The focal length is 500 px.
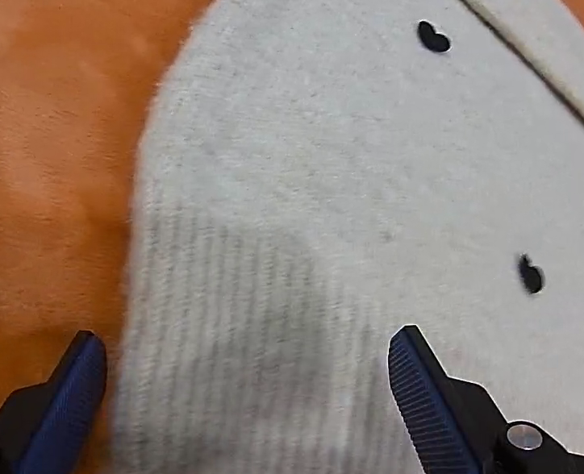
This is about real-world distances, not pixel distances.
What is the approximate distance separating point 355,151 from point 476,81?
4.68 inches

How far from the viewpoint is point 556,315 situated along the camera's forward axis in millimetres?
213

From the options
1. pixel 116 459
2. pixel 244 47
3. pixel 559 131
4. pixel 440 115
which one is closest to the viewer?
pixel 116 459

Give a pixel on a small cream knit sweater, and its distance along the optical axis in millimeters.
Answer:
(370, 172), 172 millimeters

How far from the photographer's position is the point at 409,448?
0.462 ft

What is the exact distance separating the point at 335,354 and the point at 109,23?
12.6cm

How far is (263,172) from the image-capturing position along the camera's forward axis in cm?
14.5

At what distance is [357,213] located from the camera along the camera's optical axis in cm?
16.1

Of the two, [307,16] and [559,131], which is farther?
[559,131]

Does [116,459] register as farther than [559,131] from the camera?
No

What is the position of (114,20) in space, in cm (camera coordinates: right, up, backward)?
(-5.8, 7.2, -14.7)

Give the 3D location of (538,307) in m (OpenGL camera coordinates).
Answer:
(0.112, -0.033, -0.205)

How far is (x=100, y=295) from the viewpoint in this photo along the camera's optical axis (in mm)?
116

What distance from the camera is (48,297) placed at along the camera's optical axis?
109mm

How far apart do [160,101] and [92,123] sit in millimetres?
21

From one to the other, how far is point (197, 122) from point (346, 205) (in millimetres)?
55

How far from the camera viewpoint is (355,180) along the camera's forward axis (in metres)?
0.166

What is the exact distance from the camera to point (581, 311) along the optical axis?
22.8cm
